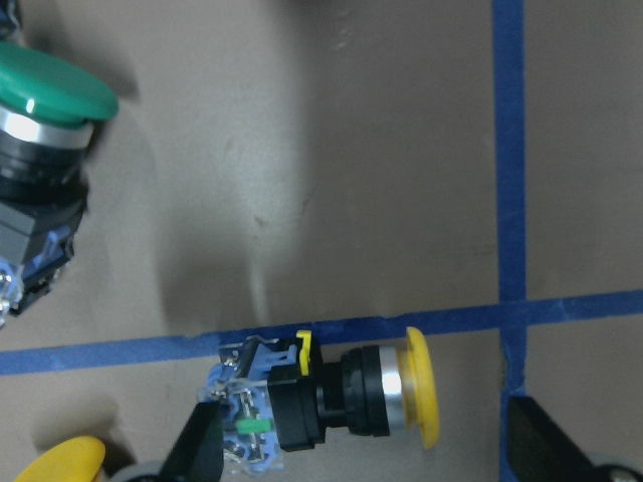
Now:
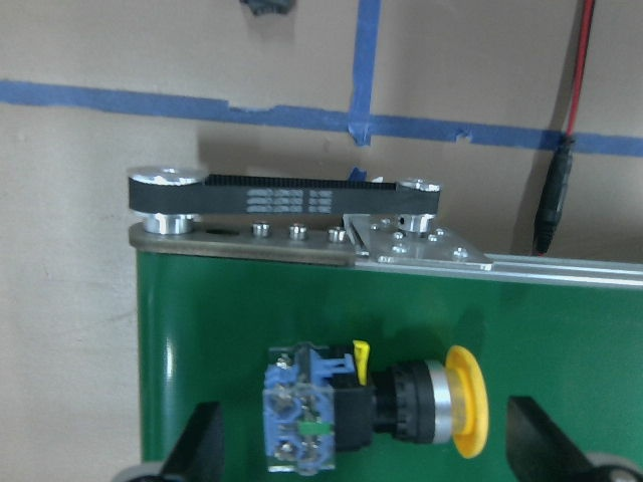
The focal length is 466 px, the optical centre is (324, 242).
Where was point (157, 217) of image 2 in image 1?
out of view
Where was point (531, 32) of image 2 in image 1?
out of view
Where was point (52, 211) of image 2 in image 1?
out of view
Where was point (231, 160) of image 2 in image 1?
out of view
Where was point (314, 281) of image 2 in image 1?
out of view
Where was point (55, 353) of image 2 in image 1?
out of view
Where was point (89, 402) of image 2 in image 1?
out of view
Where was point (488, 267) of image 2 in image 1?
out of view
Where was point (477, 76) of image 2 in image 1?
out of view
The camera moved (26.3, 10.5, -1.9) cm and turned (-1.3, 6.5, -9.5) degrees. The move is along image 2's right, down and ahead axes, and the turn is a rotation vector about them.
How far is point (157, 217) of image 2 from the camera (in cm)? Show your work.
Same point in image 1: out of view, so can't triangulate
Depth ≈ 16.1 cm
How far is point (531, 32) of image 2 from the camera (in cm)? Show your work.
Same point in image 1: out of view, so can't triangulate
Depth ≈ 22.0 cm
